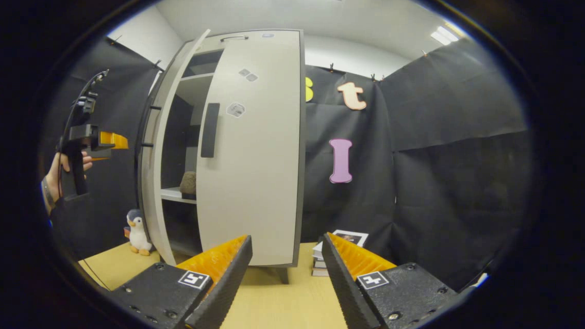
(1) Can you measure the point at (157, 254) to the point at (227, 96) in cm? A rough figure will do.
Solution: 71
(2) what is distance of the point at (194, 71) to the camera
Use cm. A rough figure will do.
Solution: 57
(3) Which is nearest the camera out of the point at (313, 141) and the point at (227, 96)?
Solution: point at (227, 96)
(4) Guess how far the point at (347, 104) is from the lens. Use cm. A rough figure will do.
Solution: 101
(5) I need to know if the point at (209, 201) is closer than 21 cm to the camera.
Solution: Nope.
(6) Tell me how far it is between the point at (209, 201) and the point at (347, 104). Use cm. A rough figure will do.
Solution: 104
